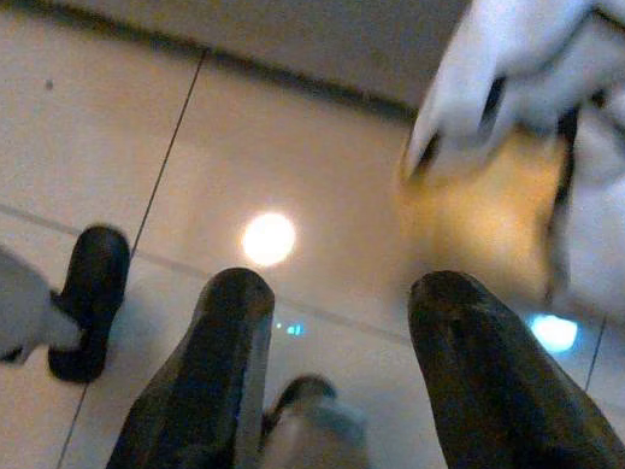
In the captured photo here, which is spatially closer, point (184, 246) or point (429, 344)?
point (429, 344)

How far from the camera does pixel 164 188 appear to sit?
2.070 feet

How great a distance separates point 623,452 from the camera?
0.06 metres

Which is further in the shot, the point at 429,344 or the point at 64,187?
the point at 64,187

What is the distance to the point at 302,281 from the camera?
0.61m

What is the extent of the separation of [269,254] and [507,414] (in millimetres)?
559

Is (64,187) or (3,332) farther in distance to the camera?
(64,187)

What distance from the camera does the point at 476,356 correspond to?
0.237 ft

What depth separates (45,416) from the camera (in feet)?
1.91

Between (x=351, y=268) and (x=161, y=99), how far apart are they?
32.9 centimetres

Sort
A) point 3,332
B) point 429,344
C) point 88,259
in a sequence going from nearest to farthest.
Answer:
point 429,344
point 3,332
point 88,259

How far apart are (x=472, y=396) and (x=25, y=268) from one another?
0.41 m

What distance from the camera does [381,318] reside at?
59.7cm

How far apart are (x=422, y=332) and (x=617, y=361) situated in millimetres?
644

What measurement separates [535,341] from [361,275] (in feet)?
1.75

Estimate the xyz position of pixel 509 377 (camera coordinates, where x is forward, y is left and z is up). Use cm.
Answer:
(6.7, -2.7, -2.0)

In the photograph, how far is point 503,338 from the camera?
0.240 feet

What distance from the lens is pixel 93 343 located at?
1.841 feet

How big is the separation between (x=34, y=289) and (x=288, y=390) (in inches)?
12.49

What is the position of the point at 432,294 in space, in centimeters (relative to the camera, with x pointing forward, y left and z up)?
(9.2, -2.2, -1.1)

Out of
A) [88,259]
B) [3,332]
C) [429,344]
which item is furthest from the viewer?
[88,259]

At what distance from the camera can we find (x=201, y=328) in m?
0.08

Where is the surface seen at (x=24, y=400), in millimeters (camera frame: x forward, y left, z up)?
(585, 351, -203)
